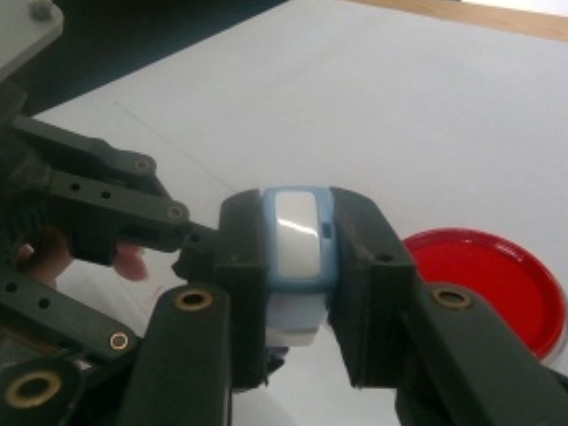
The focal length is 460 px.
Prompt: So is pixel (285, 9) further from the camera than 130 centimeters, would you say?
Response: no

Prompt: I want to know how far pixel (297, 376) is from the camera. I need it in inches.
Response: approximately 7.8 inches

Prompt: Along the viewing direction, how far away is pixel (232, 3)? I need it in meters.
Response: approximately 1.167 meters

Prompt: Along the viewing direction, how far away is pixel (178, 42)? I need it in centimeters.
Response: approximately 113.5 centimeters

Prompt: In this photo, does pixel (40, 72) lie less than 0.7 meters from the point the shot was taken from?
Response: no

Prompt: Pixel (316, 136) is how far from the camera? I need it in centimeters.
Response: approximately 33.2 centimeters

